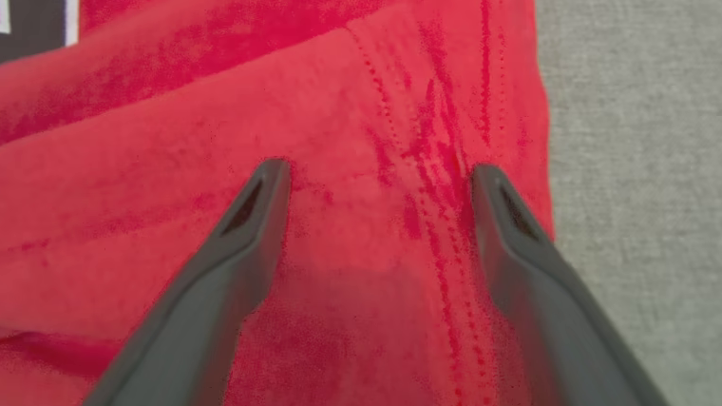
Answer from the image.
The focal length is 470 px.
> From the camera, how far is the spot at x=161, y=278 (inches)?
4.1 inches.
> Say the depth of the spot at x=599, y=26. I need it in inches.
4.9 inches.
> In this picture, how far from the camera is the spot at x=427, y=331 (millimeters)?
105 millimeters.
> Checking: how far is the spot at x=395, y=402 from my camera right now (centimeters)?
10.3 centimeters.
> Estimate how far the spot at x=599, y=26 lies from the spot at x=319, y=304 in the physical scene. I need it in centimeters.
10.7 centimeters.
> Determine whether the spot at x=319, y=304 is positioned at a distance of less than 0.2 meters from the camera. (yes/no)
Yes.
